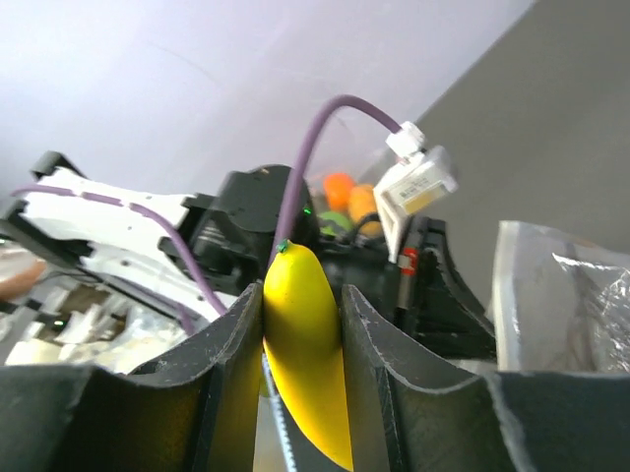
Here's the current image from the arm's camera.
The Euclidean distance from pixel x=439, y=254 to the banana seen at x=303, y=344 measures 16.1 cm.
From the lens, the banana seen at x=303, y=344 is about 13.1 cm away.
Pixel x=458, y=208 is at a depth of 55.4 cm.
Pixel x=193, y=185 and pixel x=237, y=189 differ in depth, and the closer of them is pixel x=237, y=189.
